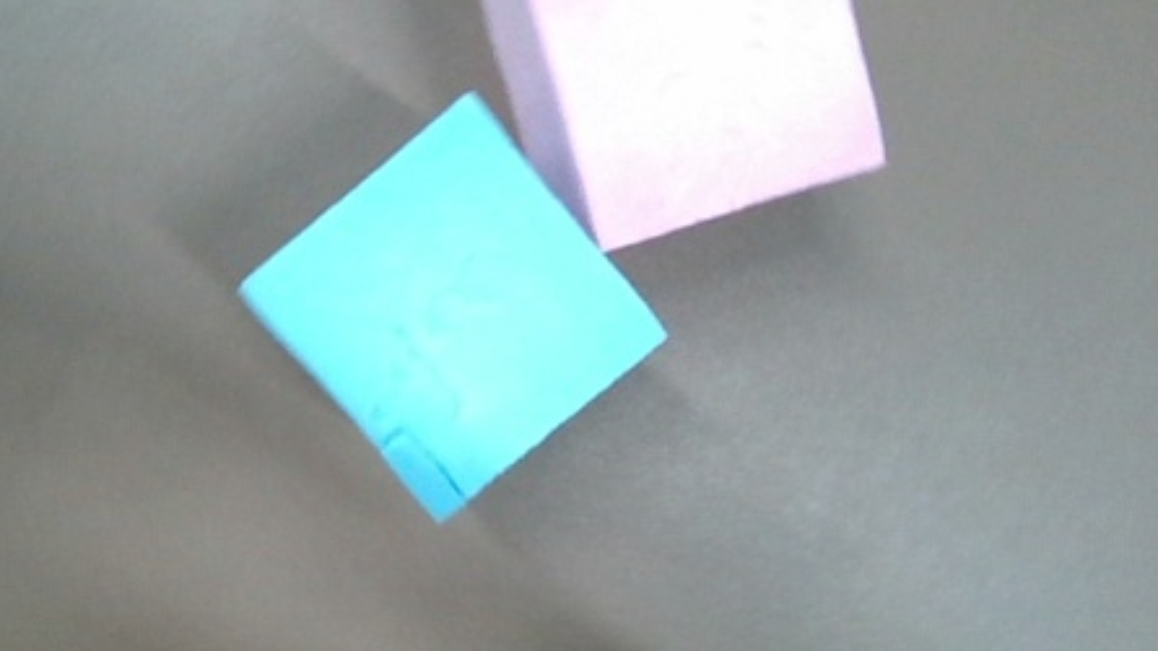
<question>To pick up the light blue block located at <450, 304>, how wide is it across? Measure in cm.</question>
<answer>5.7 cm</answer>
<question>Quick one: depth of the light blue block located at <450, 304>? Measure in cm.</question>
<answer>19.6 cm</answer>
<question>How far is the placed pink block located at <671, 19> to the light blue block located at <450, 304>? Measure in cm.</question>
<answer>6.8 cm</answer>
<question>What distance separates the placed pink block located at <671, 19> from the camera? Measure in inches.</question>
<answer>7.5 in</answer>
